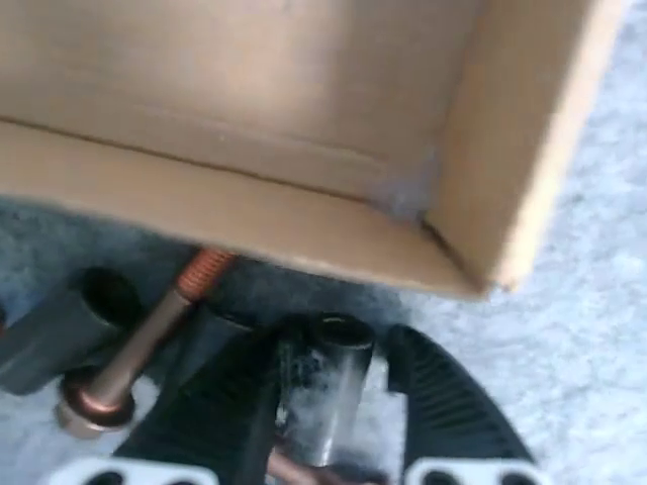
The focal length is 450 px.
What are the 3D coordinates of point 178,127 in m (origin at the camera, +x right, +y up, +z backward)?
(-0.034, 0.025, -0.100)

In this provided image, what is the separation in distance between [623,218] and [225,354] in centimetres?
9.5

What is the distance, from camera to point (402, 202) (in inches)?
3.91

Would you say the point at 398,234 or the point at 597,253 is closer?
the point at 398,234

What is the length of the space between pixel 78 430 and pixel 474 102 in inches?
4.55

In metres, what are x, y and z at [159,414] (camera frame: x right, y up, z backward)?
(-0.033, -0.032, -0.085)

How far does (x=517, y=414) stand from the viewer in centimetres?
12.0

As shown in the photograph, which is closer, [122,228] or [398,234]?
[398,234]

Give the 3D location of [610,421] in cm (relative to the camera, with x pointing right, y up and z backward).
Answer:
(7.2, -4.7, -12.0)

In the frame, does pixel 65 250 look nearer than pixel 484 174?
No

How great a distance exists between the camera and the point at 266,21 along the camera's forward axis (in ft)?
0.31

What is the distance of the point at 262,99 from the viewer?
0.10 m

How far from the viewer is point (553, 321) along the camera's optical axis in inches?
4.42

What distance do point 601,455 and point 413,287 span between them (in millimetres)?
101

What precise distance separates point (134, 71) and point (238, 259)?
0.05 metres

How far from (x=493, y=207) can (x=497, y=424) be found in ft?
0.15

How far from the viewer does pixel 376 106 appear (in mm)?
97

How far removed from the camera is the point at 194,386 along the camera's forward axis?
92 millimetres

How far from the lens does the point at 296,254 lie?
0.06 m

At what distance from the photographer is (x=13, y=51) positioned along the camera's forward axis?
9.7cm

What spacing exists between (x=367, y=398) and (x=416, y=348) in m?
0.03
